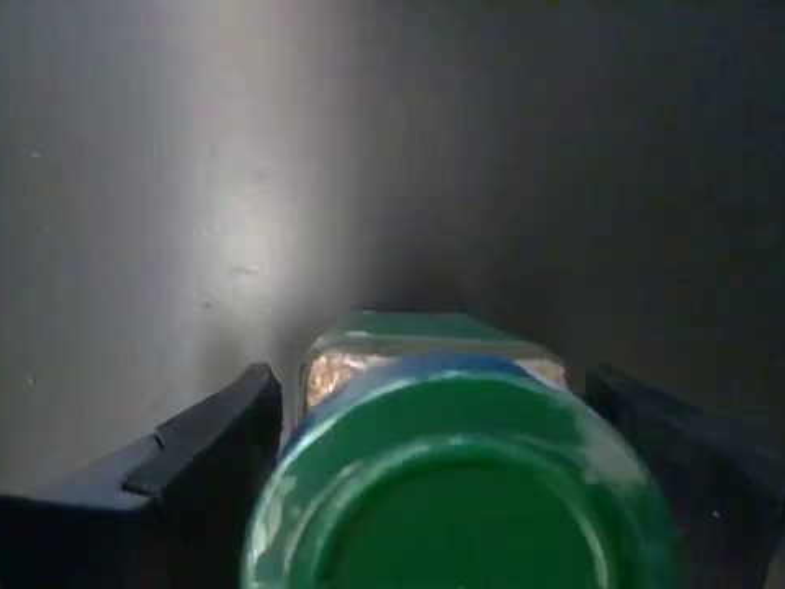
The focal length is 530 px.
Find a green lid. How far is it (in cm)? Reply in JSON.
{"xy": [458, 481], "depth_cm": 5.3}
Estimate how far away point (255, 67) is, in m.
0.14
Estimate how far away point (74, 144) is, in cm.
14.1
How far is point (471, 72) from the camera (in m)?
0.14
